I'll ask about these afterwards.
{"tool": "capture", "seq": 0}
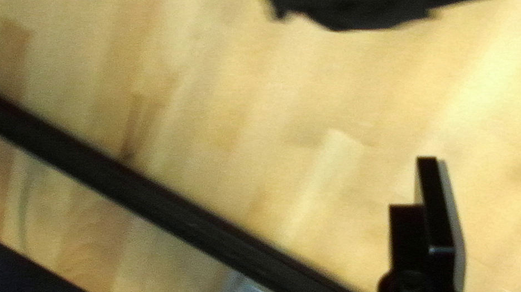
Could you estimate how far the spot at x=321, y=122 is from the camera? The spot at x=321, y=122 lies at roughly 0.392 m from the camera.
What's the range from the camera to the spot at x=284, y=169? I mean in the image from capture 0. Looking through the camera, the spot at x=284, y=169 is about 0.421 m away.
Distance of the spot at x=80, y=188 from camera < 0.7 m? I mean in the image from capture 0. Yes.
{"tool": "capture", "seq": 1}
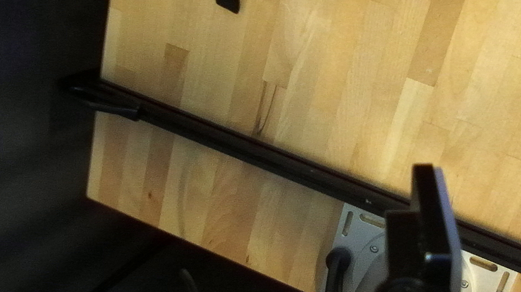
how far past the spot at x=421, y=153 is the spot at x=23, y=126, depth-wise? Along the viewing axis, the spot at x=23, y=126 lies beyond the spot at x=421, y=153 by 0.288 m.
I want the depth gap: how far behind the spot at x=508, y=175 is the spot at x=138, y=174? Taking the spot at x=508, y=175 as the reference, the spot at x=138, y=174 is farther away by 0.202 m.
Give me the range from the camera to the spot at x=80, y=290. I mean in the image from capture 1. The camera sees the spot at x=80, y=290 at a depth of 1.086 m.
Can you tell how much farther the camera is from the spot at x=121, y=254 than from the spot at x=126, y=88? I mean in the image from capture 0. The range offset of the spot at x=121, y=254 beyond the spot at x=126, y=88 is 0.085 m.
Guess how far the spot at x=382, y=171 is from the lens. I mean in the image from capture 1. Seen from the camera, the spot at x=382, y=171 lies at a depth of 0.584 m.
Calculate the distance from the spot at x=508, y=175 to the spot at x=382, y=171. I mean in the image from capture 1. A string stretched from the spot at x=508, y=175 to the spot at x=382, y=171 would measure 0.125 m.
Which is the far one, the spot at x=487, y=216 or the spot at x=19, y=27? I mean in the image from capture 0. For the spot at x=487, y=216 versus the spot at x=19, y=27, the deeper object is the spot at x=19, y=27.
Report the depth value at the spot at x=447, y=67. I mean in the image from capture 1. The depth of the spot at x=447, y=67 is 0.522 m.
